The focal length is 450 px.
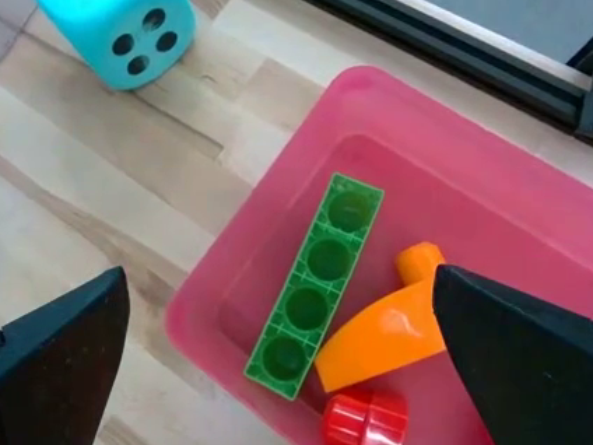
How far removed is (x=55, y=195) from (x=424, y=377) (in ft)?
0.926

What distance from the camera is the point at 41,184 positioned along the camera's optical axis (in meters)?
0.323

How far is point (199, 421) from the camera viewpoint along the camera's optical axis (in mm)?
283

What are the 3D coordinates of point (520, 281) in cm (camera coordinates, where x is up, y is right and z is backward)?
(-3.6, 13.6, -29.2)

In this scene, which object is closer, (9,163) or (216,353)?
(216,353)

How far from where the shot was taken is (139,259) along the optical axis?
1.008 feet

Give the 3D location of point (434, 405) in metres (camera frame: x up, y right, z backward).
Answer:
(-0.108, 0.080, -0.279)

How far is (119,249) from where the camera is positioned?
0.309m

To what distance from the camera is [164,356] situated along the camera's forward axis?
0.293 metres

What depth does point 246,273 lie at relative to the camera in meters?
0.302

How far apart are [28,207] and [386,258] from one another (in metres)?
0.260

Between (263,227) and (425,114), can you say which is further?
(263,227)

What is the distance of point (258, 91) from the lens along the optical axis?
329mm

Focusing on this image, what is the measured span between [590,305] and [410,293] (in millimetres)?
115

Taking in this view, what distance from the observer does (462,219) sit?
0.302 m

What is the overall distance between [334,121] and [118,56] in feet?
0.500

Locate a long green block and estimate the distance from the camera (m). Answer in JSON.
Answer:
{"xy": [315, 287], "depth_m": 0.259}

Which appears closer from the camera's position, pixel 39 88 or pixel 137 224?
pixel 137 224
